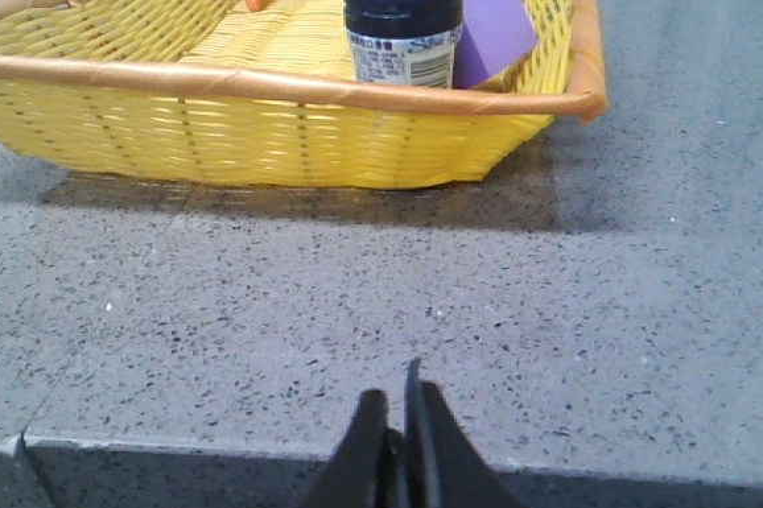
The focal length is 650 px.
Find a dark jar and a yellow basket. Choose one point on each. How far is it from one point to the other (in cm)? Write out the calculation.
Dark jar: pixel (403, 17), depth ≈ 24.8 cm
Yellow basket: pixel (276, 131), depth ≈ 25.1 cm
Difference across the image ≈ 6.5 cm
Depth difference = 25.1 - 24.8 = 0.3 cm
Straight-line distance = √(difference across the image² + depth difference²) = √(6.5² + 0.3²) = 6.5 cm
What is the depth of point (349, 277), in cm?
24.1
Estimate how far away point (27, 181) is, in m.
0.311
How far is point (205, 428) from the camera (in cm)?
18.5
